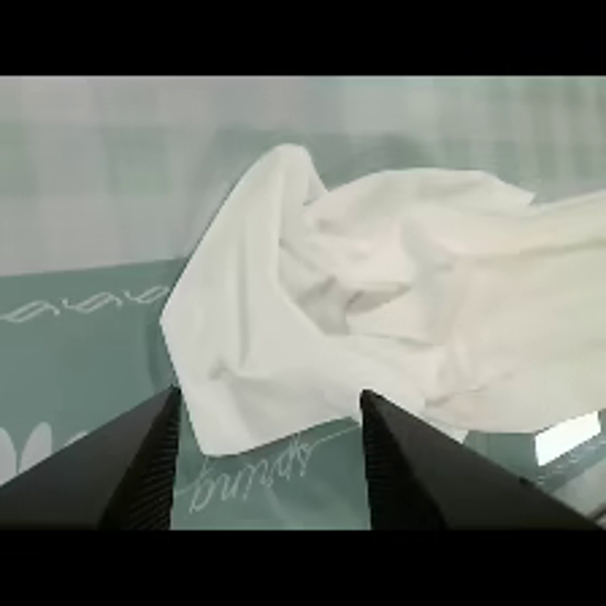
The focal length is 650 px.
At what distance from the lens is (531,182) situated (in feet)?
2.041

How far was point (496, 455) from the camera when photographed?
56.3cm

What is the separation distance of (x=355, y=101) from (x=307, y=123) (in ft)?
0.181

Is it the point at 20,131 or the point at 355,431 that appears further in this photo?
the point at 355,431

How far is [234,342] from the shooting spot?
38.3cm

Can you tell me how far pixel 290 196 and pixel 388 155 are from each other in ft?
0.357

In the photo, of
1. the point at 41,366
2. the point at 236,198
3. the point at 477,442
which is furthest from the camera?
the point at 477,442

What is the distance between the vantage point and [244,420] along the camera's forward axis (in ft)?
1.261

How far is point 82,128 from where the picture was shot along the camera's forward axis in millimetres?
335

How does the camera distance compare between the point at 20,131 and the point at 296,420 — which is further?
the point at 296,420

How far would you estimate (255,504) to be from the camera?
387 millimetres

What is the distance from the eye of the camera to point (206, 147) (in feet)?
1.262

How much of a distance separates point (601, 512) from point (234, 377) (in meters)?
0.499

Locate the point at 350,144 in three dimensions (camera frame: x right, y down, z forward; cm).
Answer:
(4.9, -12.1, 46.5)

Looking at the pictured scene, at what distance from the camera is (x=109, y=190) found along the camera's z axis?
1.123 ft

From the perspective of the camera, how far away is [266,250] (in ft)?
1.330

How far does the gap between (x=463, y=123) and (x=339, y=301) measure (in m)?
0.225

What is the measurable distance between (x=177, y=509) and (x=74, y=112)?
0.711 feet

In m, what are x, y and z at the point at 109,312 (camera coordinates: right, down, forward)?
(-0.089, 0.000, 0.336)

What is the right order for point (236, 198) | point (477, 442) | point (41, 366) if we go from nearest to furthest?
1. point (41, 366)
2. point (236, 198)
3. point (477, 442)

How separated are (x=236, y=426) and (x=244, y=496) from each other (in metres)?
0.042

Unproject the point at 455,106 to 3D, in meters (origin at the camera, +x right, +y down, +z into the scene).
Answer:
(0.147, -0.175, 0.550)

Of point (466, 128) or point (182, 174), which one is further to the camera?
point (466, 128)
